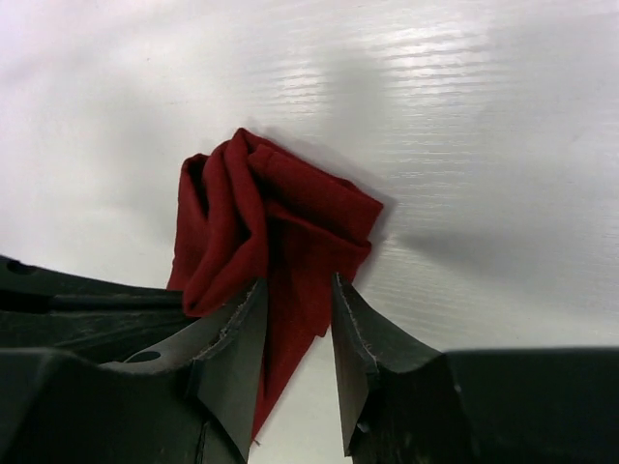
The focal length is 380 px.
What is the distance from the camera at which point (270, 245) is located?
179mm

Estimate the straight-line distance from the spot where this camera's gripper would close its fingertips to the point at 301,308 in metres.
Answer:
0.04

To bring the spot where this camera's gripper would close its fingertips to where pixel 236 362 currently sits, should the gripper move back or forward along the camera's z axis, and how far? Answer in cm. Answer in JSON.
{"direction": "back", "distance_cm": 6.0}

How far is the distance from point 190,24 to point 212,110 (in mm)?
41

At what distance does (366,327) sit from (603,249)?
8.9 centimetres

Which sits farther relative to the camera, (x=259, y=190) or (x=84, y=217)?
(x=84, y=217)

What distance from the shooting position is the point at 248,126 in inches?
7.38

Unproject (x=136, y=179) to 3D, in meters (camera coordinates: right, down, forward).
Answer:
(-0.118, -0.038, 0.258)

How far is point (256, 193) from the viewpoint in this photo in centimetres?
17.4

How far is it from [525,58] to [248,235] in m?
0.12

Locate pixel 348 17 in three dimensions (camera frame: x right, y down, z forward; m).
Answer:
(0.014, -0.081, 0.142)

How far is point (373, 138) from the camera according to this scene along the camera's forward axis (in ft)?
0.50

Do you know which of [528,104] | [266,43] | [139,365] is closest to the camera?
[139,365]

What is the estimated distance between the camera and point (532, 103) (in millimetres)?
120

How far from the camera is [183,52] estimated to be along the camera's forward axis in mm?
194

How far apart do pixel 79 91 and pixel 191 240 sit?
0.15 metres

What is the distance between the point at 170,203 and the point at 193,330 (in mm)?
172

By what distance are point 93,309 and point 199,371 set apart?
0.10 metres

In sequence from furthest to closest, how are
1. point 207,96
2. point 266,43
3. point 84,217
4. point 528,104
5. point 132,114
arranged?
point 84,217 > point 132,114 > point 207,96 > point 266,43 > point 528,104

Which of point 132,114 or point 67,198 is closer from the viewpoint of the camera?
point 132,114

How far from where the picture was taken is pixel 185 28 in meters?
0.19

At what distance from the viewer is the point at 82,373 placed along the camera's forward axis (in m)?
0.04

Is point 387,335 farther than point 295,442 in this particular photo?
No

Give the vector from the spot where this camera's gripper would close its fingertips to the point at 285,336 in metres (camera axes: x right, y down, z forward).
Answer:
(-0.008, 0.032, 0.044)

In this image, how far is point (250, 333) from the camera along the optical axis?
0.11m

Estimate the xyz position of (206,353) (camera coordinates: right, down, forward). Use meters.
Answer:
(-0.021, 0.024, 0.077)

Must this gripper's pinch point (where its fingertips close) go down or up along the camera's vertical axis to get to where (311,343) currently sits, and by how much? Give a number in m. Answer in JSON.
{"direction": "down", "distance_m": 0.043}
